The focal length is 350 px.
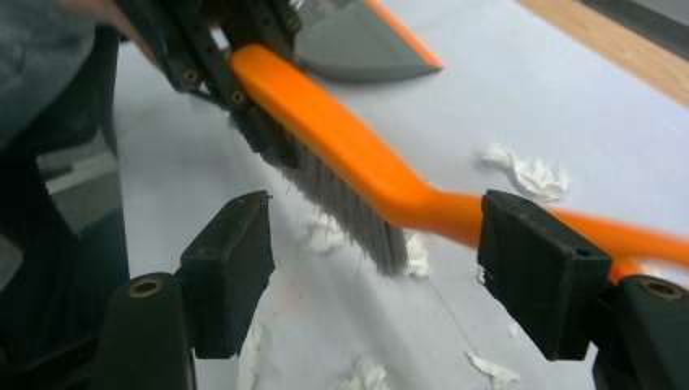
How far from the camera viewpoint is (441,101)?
0.352 m

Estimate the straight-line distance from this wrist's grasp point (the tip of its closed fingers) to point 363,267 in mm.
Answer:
153

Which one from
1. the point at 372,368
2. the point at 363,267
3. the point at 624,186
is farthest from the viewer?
the point at 624,186

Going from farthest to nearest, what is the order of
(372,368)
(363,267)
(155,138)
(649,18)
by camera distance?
(649,18), (155,138), (363,267), (372,368)

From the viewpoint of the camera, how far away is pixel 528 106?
13.36 inches

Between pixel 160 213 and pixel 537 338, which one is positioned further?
pixel 160 213

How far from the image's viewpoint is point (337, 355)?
225 millimetres

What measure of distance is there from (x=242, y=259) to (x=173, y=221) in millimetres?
245

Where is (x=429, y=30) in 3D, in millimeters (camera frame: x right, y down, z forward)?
(103, -198, 422)

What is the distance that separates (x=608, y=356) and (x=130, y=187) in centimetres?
34.9

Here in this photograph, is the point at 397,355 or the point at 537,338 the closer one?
the point at 537,338

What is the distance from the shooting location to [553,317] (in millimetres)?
72

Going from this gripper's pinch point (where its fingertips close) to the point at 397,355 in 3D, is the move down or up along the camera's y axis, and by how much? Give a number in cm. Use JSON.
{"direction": "down", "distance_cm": 9.5}

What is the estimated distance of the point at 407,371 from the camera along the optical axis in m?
0.217

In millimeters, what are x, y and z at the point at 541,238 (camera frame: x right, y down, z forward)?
(42, 9, 75)

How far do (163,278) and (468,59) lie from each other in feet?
1.305

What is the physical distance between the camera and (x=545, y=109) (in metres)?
0.336

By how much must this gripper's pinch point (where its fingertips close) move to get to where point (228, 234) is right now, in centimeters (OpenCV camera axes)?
(-3.4, 0.2, -3.6)

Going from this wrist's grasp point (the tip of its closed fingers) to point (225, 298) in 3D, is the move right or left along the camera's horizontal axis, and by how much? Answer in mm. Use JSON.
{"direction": "left", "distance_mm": 32}

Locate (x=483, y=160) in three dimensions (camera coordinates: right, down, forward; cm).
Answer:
(12.1, -3.0, 30.6)

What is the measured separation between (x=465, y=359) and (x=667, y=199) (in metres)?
0.209

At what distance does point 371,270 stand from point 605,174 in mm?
211

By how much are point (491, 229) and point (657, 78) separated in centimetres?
42.9

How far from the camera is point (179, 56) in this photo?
14.7 centimetres

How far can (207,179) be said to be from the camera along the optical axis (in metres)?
0.316

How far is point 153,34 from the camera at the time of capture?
142 millimetres

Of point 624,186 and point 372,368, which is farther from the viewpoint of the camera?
point 624,186
